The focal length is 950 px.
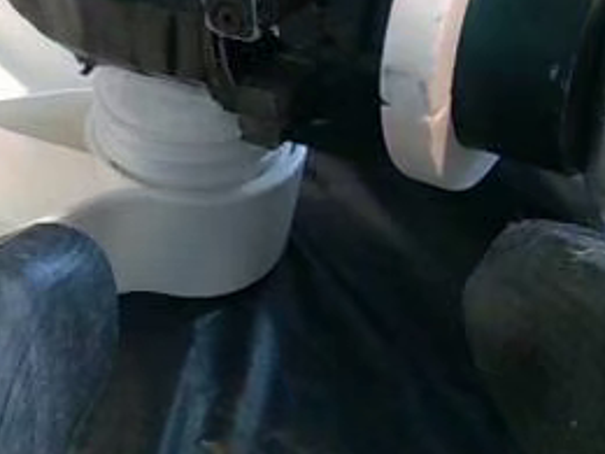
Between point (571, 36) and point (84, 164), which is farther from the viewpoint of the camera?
point (84, 164)

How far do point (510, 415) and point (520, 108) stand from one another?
0.209 ft

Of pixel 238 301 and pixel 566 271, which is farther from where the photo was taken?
pixel 238 301

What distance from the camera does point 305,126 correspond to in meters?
0.173

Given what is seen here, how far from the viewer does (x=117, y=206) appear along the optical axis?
19.2 centimetres

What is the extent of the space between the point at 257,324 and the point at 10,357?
0.137m

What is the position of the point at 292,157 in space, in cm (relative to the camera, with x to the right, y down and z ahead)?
(-0.2, -1.5, 20.6)

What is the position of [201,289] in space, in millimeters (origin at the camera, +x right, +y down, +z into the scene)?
(-22, 14, 208)

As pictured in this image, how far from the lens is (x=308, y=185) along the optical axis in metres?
0.241

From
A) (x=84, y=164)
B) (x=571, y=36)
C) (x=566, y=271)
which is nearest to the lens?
(x=566, y=271)

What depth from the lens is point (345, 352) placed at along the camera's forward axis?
0.663ft

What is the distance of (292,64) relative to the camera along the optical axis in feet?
0.544

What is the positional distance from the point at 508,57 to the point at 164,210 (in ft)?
0.265

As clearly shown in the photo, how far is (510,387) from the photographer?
0.095 metres

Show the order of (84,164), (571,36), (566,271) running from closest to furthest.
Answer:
(566,271), (571,36), (84,164)

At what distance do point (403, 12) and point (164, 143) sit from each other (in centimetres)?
6.3

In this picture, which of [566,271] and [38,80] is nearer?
[566,271]

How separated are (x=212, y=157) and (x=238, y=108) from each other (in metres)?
0.024

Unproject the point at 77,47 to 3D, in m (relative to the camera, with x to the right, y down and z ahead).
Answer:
(-0.044, -0.035, 0.180)

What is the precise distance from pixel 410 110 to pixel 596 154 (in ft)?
0.096

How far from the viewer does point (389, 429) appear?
0.618 feet

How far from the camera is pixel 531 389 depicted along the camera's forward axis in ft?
0.297

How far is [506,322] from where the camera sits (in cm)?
9.4
